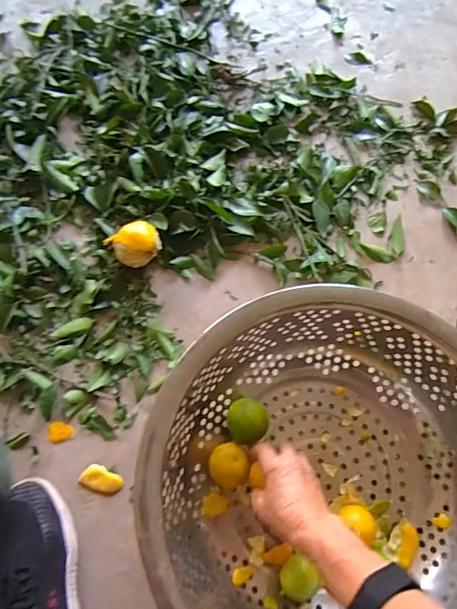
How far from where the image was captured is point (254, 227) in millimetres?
670

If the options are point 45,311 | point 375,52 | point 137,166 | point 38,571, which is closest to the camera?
point 38,571

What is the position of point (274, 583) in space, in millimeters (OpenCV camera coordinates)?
(55, 333, 503)

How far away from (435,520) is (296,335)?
0.285m

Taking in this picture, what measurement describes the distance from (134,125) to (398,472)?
678 mm

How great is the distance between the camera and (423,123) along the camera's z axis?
761mm

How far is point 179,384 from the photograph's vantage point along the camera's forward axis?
1.504ft

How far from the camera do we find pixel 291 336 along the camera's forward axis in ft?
1.831

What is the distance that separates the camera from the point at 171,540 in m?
0.427

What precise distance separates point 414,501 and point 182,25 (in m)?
0.902

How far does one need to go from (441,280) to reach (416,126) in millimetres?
300

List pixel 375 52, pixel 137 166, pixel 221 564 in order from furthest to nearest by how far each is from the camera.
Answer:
pixel 375 52 > pixel 137 166 > pixel 221 564

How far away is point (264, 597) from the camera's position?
49.1 centimetres

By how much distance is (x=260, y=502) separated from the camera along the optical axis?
0.450 meters

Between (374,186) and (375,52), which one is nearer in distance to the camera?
(374,186)

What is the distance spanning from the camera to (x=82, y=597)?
48.5 cm

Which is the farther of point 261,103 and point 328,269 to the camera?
point 261,103

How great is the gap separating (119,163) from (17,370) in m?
0.362

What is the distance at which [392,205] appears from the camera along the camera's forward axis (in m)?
0.699

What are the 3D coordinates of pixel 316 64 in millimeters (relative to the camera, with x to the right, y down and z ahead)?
(168, -463, 812)

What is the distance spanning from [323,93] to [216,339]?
0.557 metres

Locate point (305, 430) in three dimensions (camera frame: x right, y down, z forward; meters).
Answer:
(0.104, 0.171, 0.571)

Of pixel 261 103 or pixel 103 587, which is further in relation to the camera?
pixel 261 103
